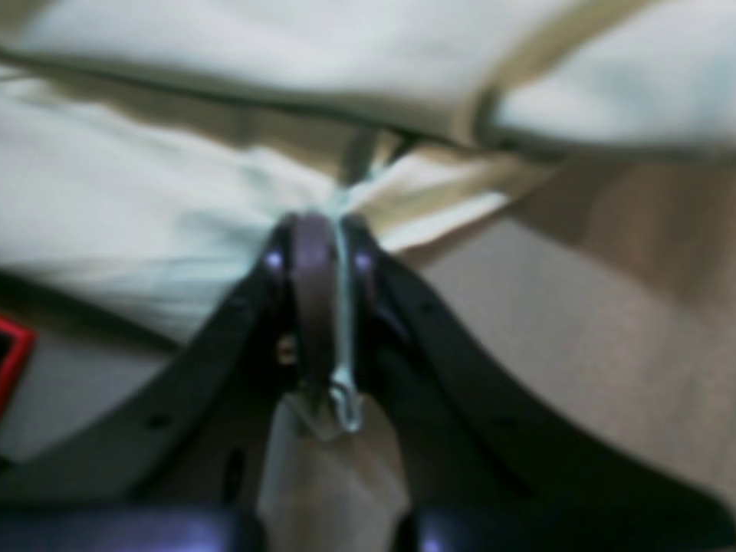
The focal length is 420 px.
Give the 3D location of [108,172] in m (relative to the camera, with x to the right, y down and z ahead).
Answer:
(-0.068, -0.027, 0.105)

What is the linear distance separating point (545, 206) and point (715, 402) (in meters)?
0.07

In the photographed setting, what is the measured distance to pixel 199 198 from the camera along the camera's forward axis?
0.11 m

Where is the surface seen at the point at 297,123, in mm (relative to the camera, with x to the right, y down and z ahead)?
(-19, -41, 110)

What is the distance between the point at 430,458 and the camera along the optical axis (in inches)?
2.89

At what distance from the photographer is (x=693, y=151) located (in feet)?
0.33

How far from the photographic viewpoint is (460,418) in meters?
0.06

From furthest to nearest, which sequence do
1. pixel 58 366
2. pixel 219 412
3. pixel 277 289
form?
pixel 58 366 > pixel 277 289 > pixel 219 412

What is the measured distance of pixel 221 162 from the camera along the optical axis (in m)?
0.11

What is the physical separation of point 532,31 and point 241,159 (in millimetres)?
78

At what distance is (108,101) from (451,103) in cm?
9.1

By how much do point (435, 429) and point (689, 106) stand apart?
9.3cm

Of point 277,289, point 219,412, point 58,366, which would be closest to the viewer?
point 219,412

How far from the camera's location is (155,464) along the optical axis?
4.9cm

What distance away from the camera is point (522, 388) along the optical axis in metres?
0.07

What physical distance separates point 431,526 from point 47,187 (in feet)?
0.39

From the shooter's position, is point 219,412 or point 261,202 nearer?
point 219,412

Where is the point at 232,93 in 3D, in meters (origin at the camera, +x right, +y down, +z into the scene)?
(-0.036, -0.048, 0.108)

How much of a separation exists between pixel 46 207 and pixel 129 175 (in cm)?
2.3

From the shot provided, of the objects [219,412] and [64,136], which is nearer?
[219,412]

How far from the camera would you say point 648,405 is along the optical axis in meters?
0.12

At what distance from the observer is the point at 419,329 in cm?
7.6

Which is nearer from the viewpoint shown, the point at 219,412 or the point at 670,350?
the point at 219,412
